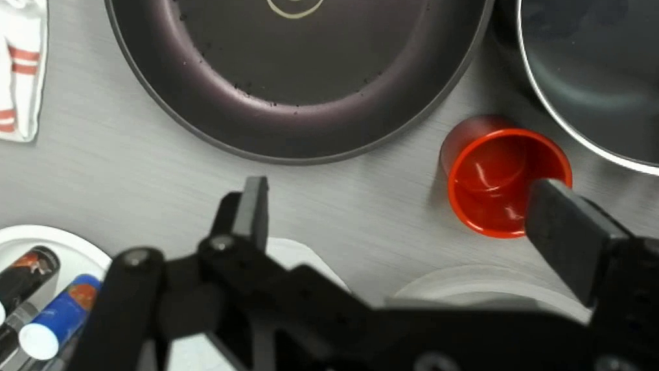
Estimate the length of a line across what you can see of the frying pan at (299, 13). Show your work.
Real span ≈ 31.1 cm
Edges: (116, 35), (483, 35)
Span in the image = 483 - 116 = 367 px
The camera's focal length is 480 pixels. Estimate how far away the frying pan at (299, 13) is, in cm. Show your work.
Distance from the camera = focal length × real span / span in the image = 480 × 31.1 / 367 = 40.7 cm
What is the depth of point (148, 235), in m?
0.532
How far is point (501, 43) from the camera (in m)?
0.384
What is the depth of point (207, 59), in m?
0.467
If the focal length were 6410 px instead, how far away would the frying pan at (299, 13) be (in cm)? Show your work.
Distance from the camera = focal length × real span / span in the image = 6410 × 31.1 / 367 = 543.2 cm
